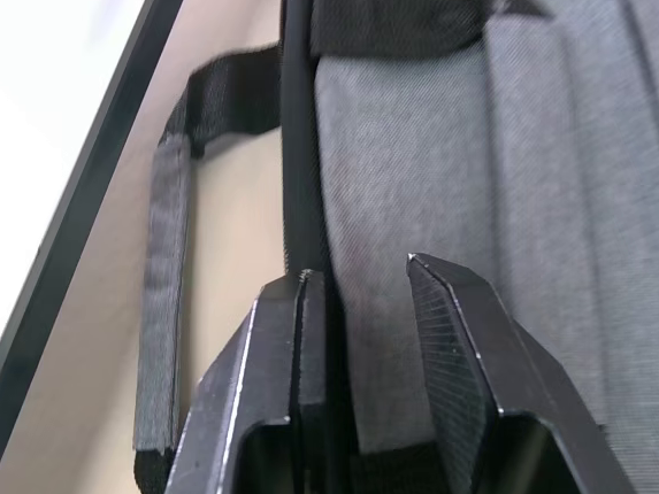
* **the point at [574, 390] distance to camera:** 0.062 m
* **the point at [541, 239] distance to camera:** 0.103 m
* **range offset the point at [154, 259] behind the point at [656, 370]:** 0.036 m
